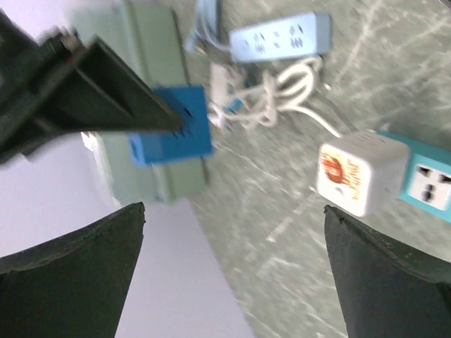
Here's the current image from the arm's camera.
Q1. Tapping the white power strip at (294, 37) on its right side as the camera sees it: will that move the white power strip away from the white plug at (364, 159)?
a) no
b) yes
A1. b

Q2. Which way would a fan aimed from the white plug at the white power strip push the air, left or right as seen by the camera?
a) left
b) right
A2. a

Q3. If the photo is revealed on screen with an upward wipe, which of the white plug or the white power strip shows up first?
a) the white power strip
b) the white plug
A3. b

